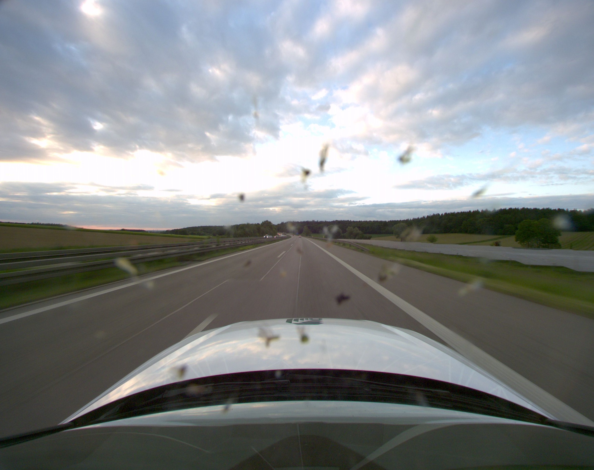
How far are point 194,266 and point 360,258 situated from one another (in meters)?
9.49

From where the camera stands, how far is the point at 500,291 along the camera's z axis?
5.72 metres

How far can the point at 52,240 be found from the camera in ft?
171

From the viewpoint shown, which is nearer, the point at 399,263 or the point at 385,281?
the point at 385,281

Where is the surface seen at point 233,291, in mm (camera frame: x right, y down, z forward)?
(-1857, 1554, 6095)

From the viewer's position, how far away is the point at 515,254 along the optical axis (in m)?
54.0

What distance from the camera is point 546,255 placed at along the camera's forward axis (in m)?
53.8

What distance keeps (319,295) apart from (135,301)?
14.5 feet

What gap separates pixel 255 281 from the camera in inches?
288

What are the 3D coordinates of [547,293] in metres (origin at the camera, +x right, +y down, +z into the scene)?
(5.85, 1.41, 5.28)

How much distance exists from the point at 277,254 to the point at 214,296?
12.5 meters

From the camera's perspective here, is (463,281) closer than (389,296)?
No

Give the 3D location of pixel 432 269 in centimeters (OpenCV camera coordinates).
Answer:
(533, 144, 904)

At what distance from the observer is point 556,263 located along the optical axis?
161 feet

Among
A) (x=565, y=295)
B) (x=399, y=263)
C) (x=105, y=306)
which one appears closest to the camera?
(x=105, y=306)

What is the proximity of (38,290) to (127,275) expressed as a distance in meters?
2.54

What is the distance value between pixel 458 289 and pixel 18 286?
11997 mm

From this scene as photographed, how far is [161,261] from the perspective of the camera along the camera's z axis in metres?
11.9

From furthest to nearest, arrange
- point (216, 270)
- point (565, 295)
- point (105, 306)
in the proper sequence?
point (216, 270), point (565, 295), point (105, 306)

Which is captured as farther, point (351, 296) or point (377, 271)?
point (377, 271)

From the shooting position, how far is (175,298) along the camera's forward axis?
5573 millimetres

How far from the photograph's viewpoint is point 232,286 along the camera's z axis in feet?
22.4

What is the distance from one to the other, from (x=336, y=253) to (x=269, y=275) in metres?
10.00
